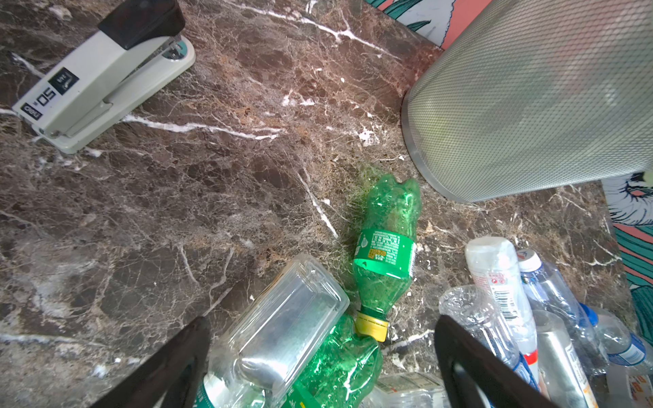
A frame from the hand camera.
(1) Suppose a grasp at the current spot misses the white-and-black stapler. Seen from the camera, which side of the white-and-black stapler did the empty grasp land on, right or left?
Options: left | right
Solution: right
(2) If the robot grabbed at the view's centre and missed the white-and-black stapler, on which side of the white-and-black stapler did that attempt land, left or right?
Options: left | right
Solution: right
